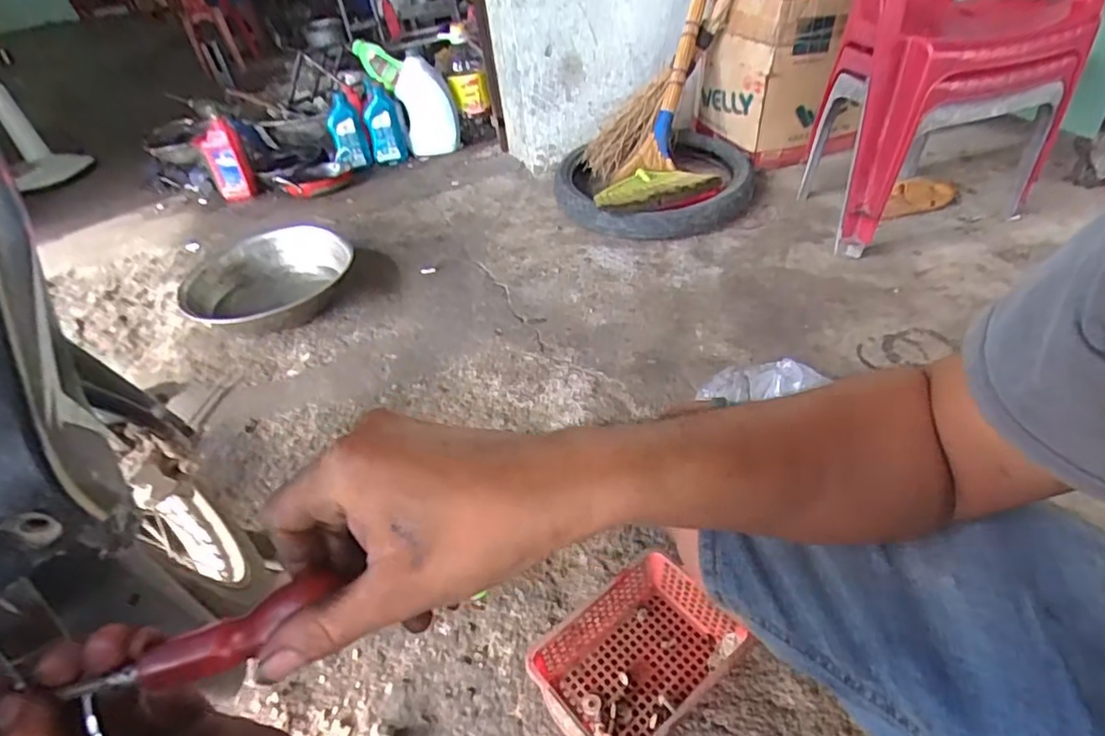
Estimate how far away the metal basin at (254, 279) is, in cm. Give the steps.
Endpoints: (176, 300), (355, 256)
True size ≈ 42.2 cm
Size in the image = √((355 − 176)² + (300 − 256)²) = 184 px
Focal length ≈ 600 px
Distance from the camera = focal length × true size ÷ size in the image = 600 × 42.2 ÷ 184 = 137.6 cm
